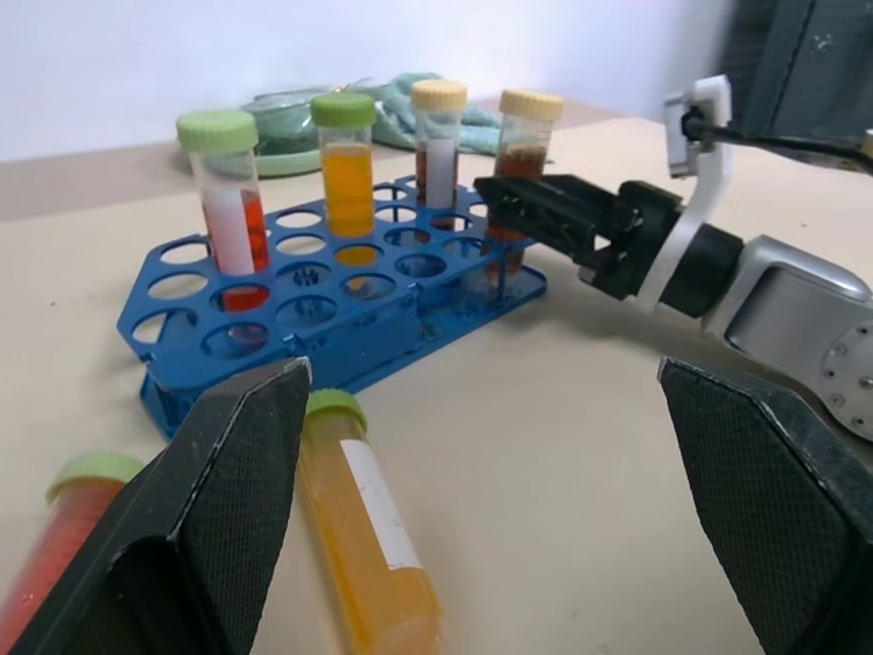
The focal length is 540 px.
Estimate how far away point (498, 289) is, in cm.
32.5
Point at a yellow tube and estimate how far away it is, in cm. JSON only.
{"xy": [386, 599], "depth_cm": 16.3}
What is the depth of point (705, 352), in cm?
30.0
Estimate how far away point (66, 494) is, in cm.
18.2
